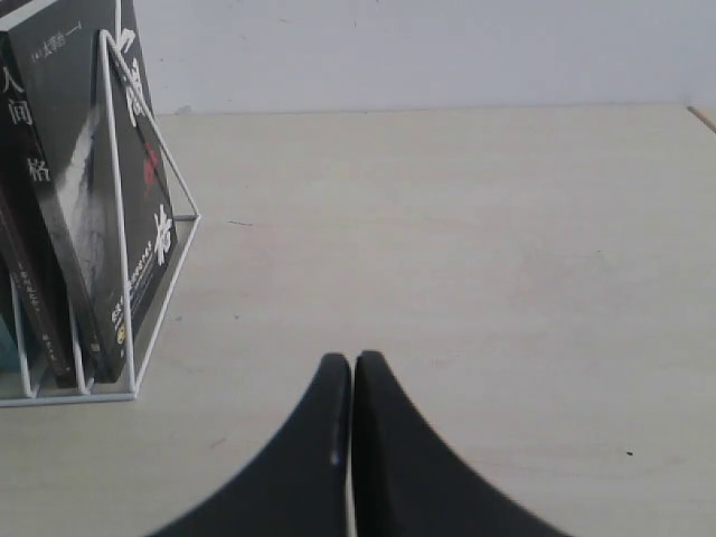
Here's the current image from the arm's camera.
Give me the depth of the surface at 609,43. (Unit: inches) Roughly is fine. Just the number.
25
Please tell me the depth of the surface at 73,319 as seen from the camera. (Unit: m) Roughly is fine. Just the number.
0.30
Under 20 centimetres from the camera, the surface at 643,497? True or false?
false
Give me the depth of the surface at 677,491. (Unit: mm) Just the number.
267
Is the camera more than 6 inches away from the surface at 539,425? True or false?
true
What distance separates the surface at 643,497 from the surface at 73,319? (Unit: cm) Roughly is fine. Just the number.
30
